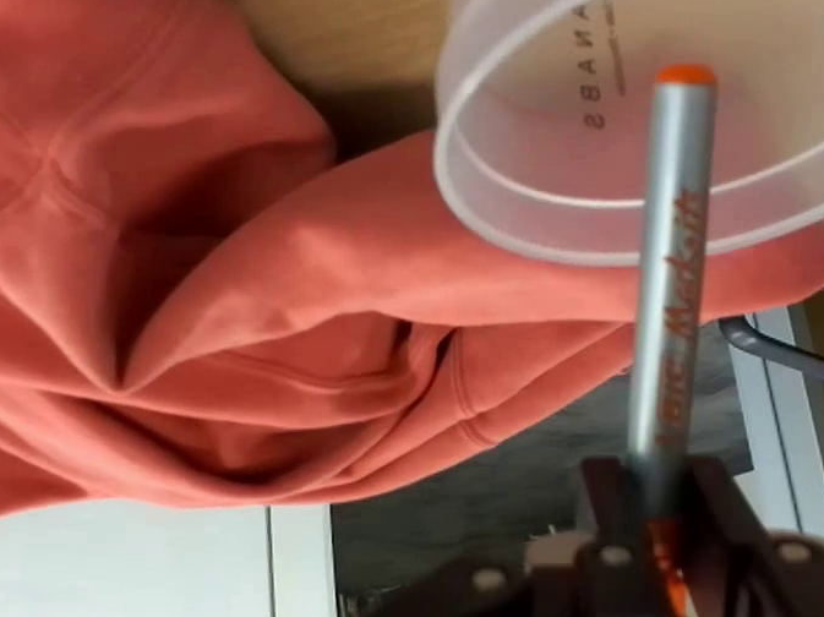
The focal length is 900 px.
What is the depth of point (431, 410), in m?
0.409
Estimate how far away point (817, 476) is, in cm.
149.4
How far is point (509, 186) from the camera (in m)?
0.187
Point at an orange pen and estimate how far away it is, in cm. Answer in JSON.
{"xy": [675, 257], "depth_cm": 14.9}
